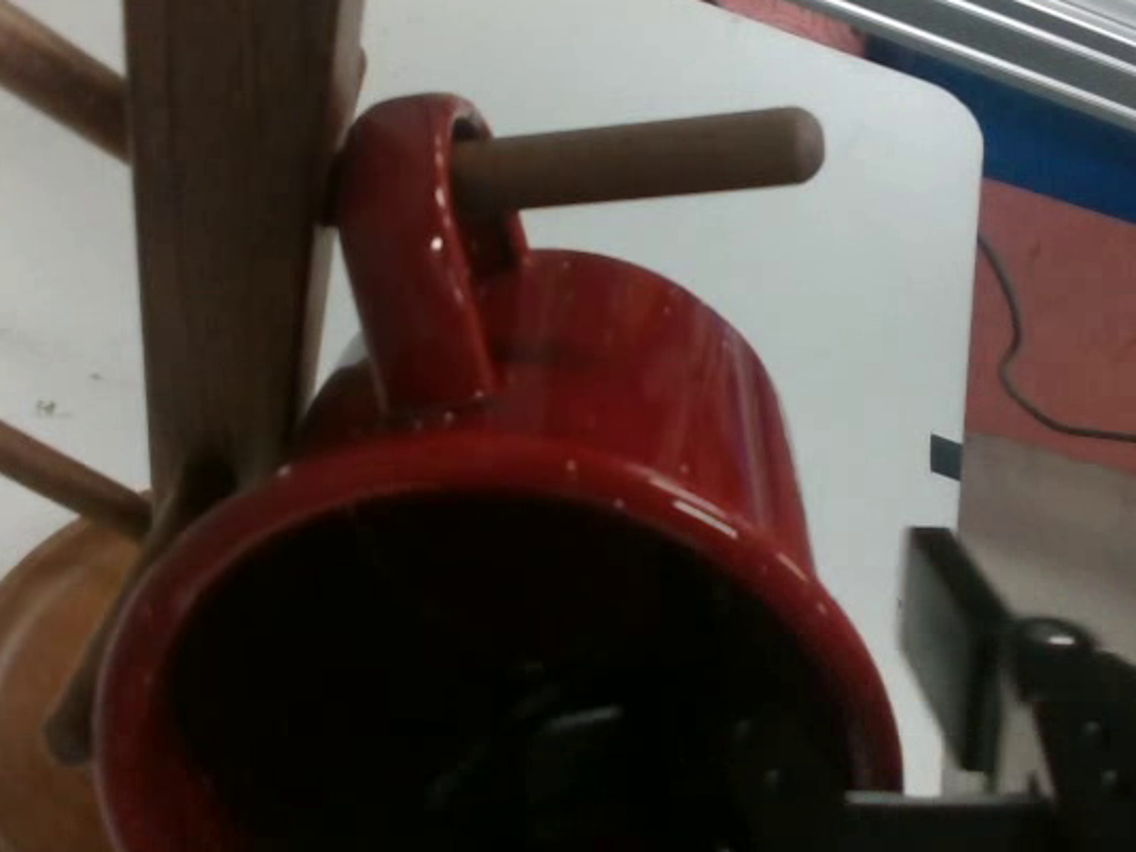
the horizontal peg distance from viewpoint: 15 cm
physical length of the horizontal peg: 5 cm
